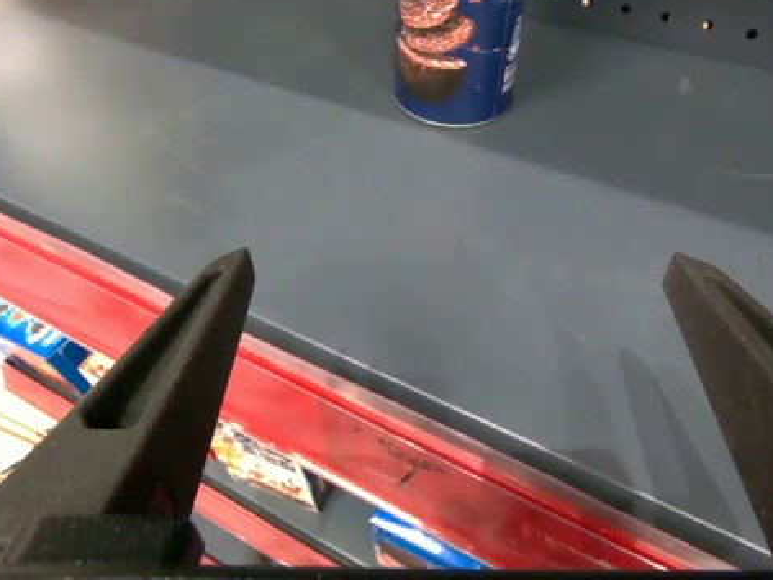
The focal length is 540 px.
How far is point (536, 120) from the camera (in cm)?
27.7
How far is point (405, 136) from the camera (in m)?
0.268
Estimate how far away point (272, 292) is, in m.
0.206
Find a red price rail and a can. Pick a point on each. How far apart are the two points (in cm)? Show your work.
Red price rail: pixel (501, 508), depth ≈ 16.8 cm
Can: pixel (457, 36), depth ≈ 24.1 cm
Offset across the image ≈ 18.3 cm
Depth offset = 24.1 - 16.8 = 7.3 cm
Total distance = √(offset across the image² + depth offset²) = √(18.3² + 7.3²) = 19.7 cm
